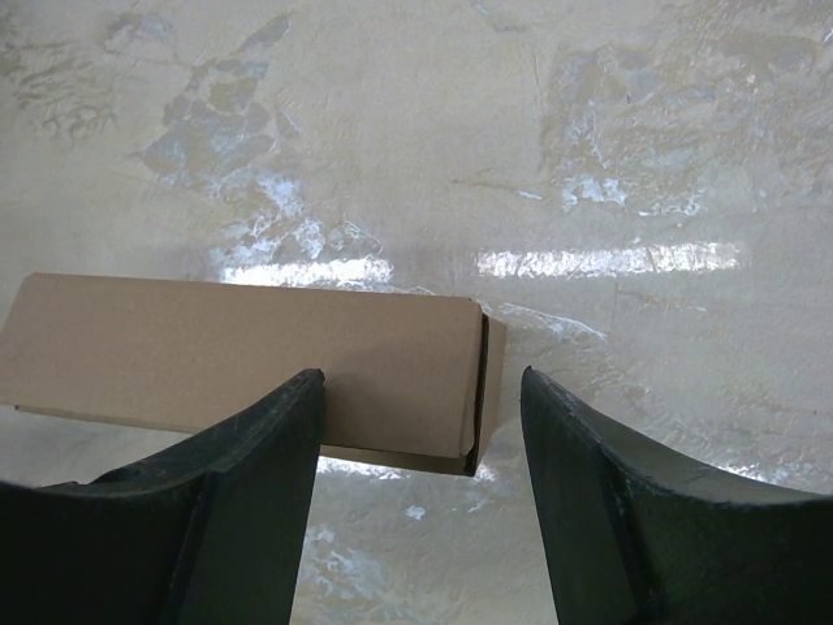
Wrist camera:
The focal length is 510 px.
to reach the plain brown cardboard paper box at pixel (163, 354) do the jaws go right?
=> no
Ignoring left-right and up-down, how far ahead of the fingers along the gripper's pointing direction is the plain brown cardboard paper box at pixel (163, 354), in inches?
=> 0.8
